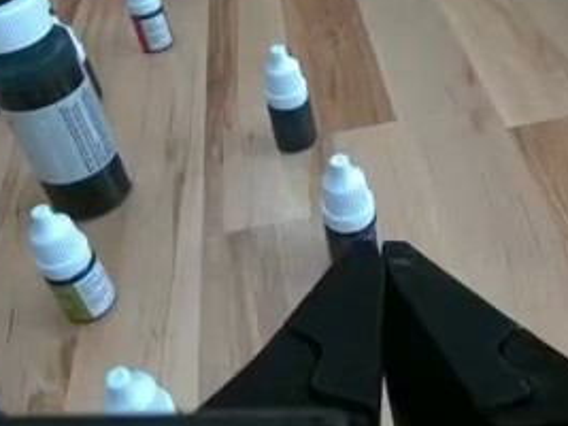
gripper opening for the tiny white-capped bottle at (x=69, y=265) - 1.7 centimetres.
